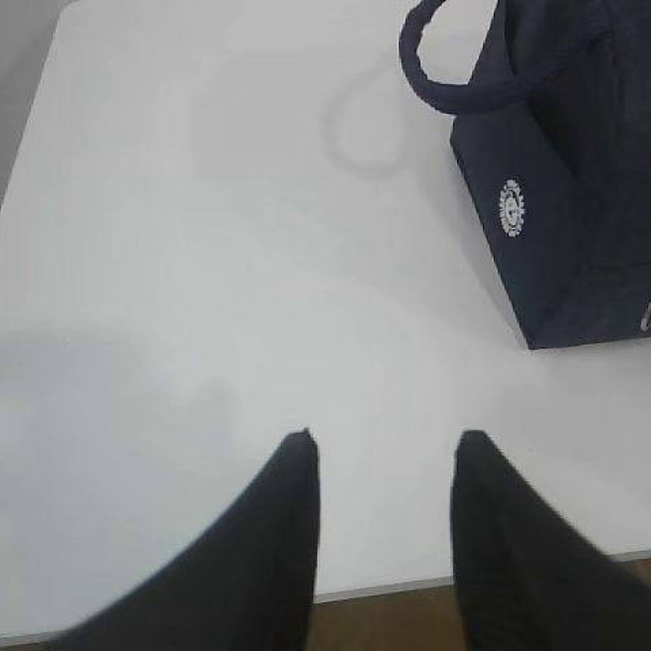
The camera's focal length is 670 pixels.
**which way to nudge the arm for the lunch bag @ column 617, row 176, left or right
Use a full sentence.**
In the photo, the lunch bag @ column 617, row 176 is found to the right of the gripper.

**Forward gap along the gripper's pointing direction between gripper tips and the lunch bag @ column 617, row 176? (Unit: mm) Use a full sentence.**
For the fingertips to be even with the lunch bag @ column 617, row 176, the arm must advance 227 mm.

